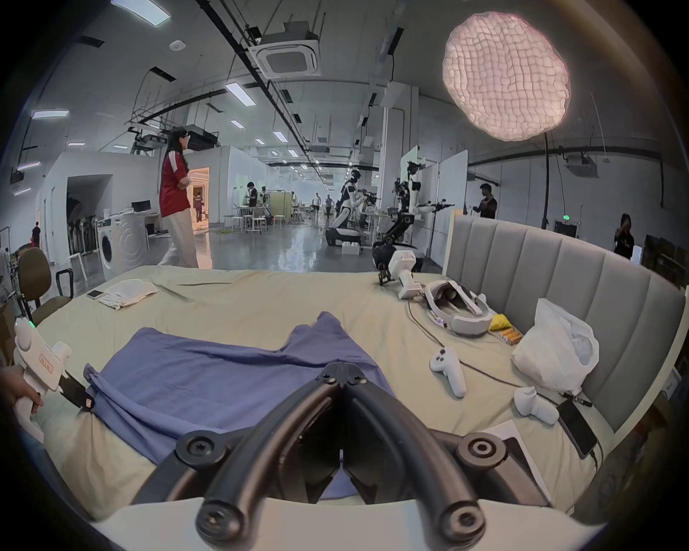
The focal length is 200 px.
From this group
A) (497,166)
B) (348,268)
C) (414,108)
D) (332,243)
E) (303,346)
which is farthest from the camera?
(497,166)

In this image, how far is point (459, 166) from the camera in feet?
7.16

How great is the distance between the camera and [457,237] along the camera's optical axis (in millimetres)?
924

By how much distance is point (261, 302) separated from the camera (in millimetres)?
639

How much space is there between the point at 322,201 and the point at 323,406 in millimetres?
6823

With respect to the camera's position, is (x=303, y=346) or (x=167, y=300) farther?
(x=167, y=300)

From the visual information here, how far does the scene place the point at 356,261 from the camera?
119.61 inches

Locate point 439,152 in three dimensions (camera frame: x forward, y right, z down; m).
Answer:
(5.434, 3.114, -4.064)

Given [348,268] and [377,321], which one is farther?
[348,268]

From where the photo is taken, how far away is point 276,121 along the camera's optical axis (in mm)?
5249

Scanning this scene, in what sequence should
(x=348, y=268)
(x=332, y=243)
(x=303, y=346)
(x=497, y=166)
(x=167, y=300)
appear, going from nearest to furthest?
(x=303, y=346), (x=167, y=300), (x=348, y=268), (x=332, y=243), (x=497, y=166)

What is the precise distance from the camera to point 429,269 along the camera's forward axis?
2.86 m

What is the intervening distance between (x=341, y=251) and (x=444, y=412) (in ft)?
11.13

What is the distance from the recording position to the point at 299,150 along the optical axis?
629.3 centimetres

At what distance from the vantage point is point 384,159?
5075 mm

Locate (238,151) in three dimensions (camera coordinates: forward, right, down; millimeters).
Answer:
(5498, -3602, -4222)

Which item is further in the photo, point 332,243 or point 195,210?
point 195,210

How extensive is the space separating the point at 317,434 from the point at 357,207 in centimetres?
422.2

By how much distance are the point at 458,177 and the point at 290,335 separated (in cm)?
282.4

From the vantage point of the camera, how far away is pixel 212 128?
4.64 meters

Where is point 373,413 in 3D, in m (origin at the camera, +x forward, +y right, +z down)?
(0.066, 0.011, 0.052)

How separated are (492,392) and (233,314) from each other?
2.308 feet

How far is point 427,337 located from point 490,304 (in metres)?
0.39
